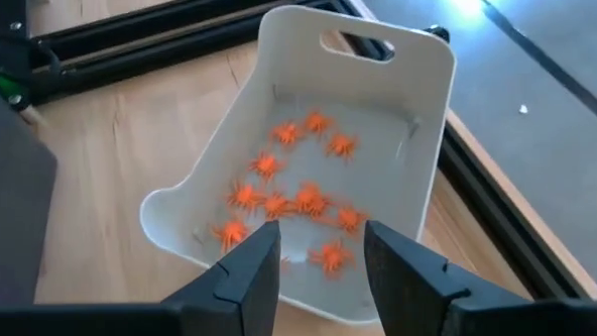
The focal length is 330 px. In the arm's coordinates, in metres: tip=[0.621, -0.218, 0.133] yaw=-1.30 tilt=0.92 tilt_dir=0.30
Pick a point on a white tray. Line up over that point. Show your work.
White tray: pixel (350, 108)
Where the gripper would land: (320, 308)
Error right in the picture ~ 0.033 m
Error up in the picture ~ 0.163 m
Picture right, in the arm's axes = (cos(yaw), sin(yaw)) = (cos(-1.30), sin(-1.30)) = (0.267, -0.964)
Picture up, in the arm's axes = (-sin(yaw), cos(yaw)) = (0.964, 0.267)
Move = error right * picture right + error up * picture up = 0.033 * (0.267, -0.964) + 0.163 * (0.964, 0.267) = (0.166, 0.012) m
Target = tip + move = (0.621, -0.218) + (0.166, 0.012) = (0.787, -0.206) m
Distance to move = sqrt(0.166**2 + 0.012**2) = 0.166 m
Lined up before the move (within 0.02 m)? 0.166 >= 0.02, so no
